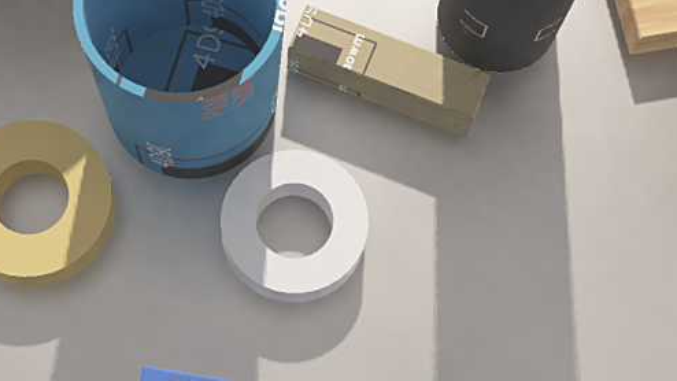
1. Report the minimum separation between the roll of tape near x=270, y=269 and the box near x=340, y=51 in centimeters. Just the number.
3.7
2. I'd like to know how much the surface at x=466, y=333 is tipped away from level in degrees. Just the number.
0
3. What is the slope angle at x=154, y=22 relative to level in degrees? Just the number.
89
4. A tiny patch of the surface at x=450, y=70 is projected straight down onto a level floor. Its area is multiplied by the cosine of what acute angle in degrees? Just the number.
0
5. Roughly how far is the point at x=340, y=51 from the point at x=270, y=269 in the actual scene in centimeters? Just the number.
9.7
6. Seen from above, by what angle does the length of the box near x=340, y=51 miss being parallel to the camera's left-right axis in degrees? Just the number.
22
